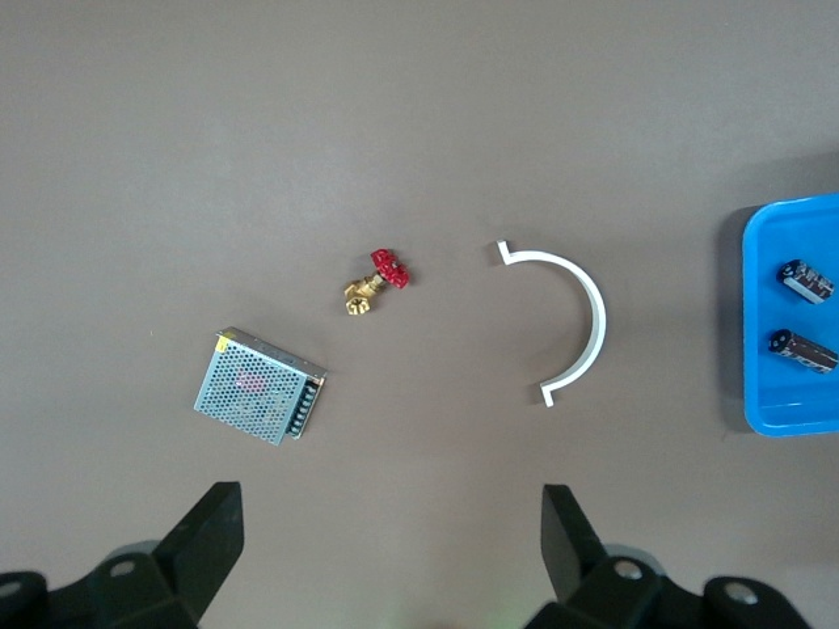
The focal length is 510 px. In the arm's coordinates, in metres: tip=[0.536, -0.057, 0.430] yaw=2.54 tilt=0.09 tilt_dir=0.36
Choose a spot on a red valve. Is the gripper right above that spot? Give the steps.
Red valve: pixel (391, 269)
Where the gripper would land: (434, 312)
Error right in the picture ~ -0.043 m
Error up in the picture ~ 0.054 m
Picture right, in the arm's axes = (cos(yaw), sin(yaw)) = (cos(2.54), sin(2.54)) = (-0.824, 0.566)
Picture up, in the arm's axes = (-sin(yaw), cos(yaw)) = (-0.566, -0.824)
Move = error right * picture right + error up * picture up = -0.043 * (-0.824, 0.566) + 0.054 * (-0.566, -0.824) = (0.005, -0.069) m
Goal = tip + move = (0.536, -0.057) + (0.005, -0.069) = (0.541, -0.126) m
Distance to move = sqrt(0.005**2 + (-0.069)**2) = 0.069 m
Lined up (within 0.02 m)? 0.069 >= 0.02, so no
